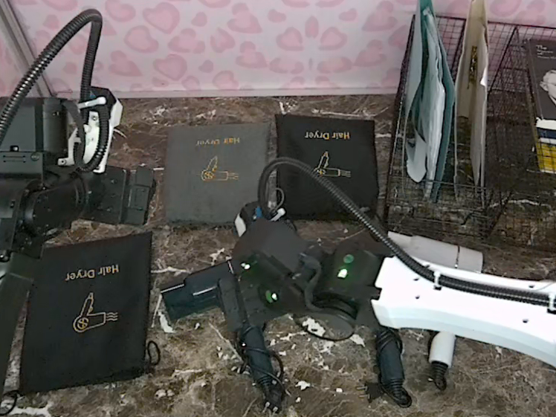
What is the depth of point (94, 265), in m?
0.96
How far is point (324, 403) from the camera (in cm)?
82.9
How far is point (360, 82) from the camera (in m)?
1.26
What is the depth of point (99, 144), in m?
0.57
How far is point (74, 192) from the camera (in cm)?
55.7
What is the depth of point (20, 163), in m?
0.49
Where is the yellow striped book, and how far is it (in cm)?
(554, 148), 99.0 cm
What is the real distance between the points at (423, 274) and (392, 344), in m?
0.36
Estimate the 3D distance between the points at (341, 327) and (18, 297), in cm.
29.9
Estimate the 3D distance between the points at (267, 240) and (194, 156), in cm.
55.4
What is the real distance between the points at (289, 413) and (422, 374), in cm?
21.2
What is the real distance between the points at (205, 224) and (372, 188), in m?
0.32
